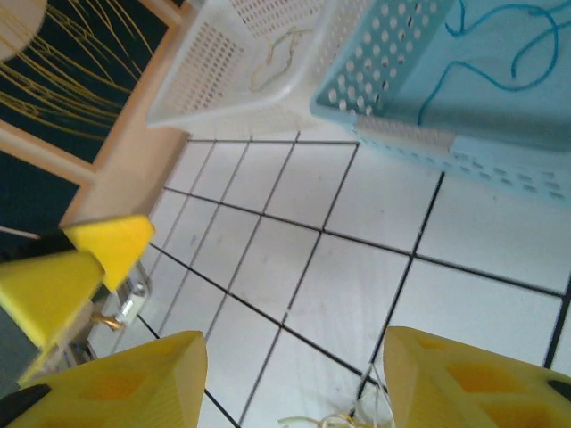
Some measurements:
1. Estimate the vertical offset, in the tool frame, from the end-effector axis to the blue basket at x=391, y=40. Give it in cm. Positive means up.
7.5
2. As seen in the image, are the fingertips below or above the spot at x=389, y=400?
above
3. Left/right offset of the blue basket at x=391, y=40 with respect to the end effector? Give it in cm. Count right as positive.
9.5
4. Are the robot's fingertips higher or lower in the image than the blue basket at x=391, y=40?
lower
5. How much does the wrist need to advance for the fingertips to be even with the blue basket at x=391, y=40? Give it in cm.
29.7
